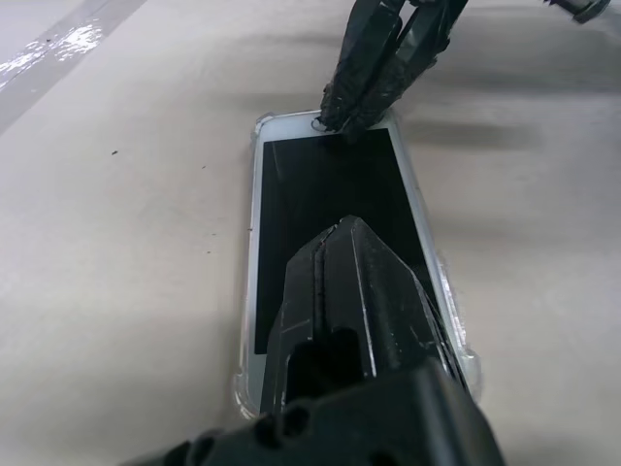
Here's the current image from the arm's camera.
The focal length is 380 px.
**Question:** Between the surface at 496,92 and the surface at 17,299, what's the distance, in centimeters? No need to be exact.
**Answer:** I'd say 21 cm.

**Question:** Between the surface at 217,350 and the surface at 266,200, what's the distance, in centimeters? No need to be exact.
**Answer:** I'd say 5 cm.

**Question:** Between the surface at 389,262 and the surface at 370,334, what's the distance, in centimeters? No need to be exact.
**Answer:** I'd say 2 cm.

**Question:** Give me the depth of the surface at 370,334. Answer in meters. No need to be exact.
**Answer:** Roughly 0.06 m.

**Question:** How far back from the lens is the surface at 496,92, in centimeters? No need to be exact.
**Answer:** 17 cm or so.

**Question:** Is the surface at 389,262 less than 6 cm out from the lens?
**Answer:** Nope

